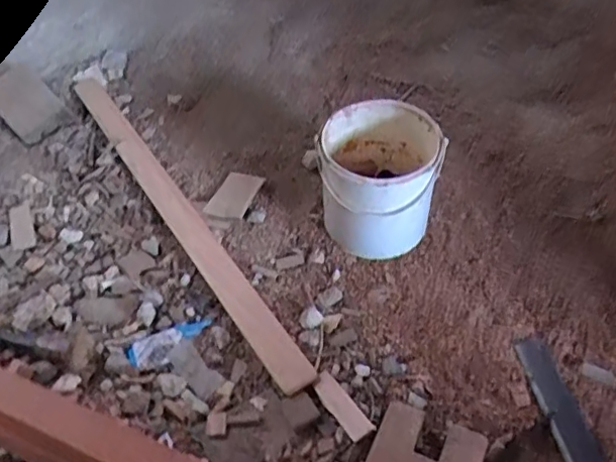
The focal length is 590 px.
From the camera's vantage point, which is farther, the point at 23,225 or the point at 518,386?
the point at 23,225

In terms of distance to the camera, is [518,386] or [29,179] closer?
[518,386]

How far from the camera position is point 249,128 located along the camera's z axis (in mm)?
1220

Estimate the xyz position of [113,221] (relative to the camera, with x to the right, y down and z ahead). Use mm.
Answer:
(-349, -17, 1055)

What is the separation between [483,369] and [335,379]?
21.5 centimetres

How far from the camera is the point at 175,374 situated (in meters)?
0.840

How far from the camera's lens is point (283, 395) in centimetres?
80.8

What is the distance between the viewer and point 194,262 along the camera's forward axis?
3.171ft

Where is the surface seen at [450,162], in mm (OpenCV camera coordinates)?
(266, -127, 1092)

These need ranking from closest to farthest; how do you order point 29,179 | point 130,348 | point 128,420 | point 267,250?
point 128,420 → point 130,348 → point 267,250 → point 29,179

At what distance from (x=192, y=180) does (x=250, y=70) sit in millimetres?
317

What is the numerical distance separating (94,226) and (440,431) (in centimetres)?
67.4

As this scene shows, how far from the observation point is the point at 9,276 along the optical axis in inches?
37.42

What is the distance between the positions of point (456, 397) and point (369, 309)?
0.183 metres

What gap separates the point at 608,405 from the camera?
812 millimetres

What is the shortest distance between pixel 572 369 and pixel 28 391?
72.0cm

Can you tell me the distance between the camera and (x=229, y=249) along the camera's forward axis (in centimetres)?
99.6

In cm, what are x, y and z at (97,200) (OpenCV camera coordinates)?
(-39.1, -5.7, 109.2)

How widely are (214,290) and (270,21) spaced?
2.452 feet

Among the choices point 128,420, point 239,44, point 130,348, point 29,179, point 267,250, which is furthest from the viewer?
point 239,44

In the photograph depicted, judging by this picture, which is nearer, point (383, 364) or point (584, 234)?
point (383, 364)

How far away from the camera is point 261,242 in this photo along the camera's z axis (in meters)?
1.007

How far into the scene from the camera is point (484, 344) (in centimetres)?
86.7
